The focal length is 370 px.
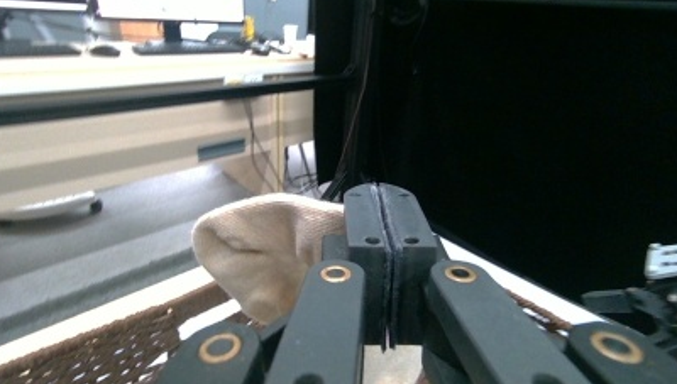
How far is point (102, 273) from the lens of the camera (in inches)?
54.71

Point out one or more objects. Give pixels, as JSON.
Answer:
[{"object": "raised beige sock", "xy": [263, 252]}]

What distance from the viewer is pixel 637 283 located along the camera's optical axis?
1.075m

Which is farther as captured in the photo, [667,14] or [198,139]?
[198,139]

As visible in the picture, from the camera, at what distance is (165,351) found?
0.319 meters

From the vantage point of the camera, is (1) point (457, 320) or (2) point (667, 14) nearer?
(1) point (457, 320)

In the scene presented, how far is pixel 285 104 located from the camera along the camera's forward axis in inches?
67.44

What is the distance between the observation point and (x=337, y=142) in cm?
171.2

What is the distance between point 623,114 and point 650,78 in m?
0.101

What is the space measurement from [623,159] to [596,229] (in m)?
0.231

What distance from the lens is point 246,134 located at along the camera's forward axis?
1.639m

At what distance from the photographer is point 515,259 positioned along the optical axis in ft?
4.524

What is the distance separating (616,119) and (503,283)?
799 mm

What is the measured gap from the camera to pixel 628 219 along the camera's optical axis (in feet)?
3.435

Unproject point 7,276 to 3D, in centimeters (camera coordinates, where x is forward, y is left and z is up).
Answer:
(134.2, 121.8, -31.2)

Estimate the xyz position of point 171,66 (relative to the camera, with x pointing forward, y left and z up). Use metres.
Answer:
(1.251, 0.568, 0.428)

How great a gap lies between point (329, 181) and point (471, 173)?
700mm

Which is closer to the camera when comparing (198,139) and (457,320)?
(457,320)
